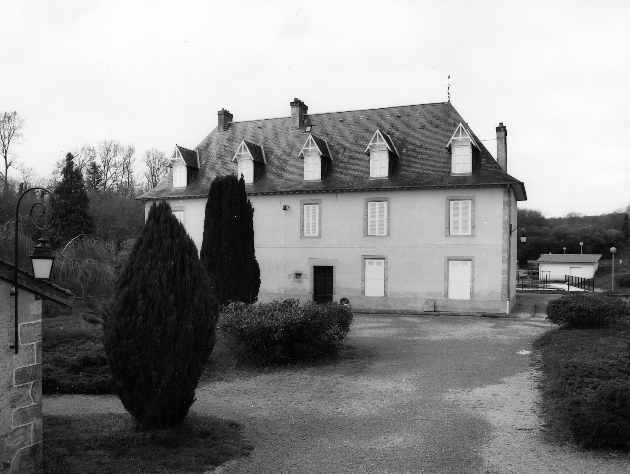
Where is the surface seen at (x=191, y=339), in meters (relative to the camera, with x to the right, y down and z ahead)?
(-1.45, 1.20, 6.42)

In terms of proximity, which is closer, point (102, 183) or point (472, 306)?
point (472, 306)

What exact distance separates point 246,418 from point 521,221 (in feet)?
207

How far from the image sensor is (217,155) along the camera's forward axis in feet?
87.5

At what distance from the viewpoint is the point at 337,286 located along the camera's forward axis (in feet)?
75.7

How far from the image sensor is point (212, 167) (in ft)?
86.1

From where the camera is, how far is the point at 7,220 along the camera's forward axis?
2409 centimetres

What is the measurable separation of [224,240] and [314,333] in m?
8.00

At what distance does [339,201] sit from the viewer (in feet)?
75.8

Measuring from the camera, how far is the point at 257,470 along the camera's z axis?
231 inches

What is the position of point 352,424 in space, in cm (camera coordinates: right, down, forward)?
(52, 257, 752)

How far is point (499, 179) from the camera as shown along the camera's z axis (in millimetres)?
20625

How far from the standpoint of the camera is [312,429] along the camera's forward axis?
731 centimetres

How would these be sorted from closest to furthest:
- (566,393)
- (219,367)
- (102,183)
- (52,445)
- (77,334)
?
(52,445) → (566,393) → (219,367) → (77,334) → (102,183)

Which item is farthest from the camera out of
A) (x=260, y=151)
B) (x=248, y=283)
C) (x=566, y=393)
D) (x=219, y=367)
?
(x=260, y=151)

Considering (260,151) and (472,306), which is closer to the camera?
(472,306)

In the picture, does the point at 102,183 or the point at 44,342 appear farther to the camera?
the point at 102,183

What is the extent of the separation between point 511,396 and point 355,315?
12.1m

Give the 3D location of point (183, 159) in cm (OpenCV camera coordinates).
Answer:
(-623, -368, 2594)

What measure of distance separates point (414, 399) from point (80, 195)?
25.8 metres

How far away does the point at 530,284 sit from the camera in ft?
130

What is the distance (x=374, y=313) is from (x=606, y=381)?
1459 centimetres

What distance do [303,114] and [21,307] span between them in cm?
2261
